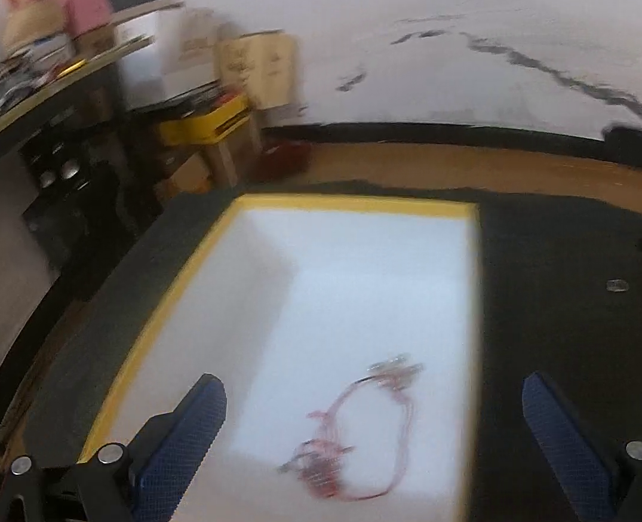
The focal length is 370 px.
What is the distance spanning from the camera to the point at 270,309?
40.6 cm

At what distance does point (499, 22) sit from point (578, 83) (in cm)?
44.2

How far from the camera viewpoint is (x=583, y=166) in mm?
1308

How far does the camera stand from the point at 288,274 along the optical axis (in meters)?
0.437

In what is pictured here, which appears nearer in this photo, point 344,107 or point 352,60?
point 352,60

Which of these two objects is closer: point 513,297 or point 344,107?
point 513,297

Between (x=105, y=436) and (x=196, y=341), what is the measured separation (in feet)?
0.444

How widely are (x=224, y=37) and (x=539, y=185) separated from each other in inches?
61.14

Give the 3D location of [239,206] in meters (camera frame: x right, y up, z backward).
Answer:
(-0.087, 0.057, -0.383)

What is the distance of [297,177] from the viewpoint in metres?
1.521

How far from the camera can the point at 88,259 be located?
1.008 m

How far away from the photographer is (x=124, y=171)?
3.346ft

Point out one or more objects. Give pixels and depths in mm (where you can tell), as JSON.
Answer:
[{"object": "black mat", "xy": [577, 332], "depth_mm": 307}, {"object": "yellow-rimmed white box", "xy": [357, 203], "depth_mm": 350}, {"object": "small ring", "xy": [617, 285]}]

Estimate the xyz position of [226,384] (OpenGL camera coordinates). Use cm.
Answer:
(-9.6, -12.0, -34.0)

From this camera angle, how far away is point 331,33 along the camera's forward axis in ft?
4.480

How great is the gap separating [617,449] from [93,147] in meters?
1.316

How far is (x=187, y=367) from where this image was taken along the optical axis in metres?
0.316

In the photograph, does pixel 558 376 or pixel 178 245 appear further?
pixel 178 245
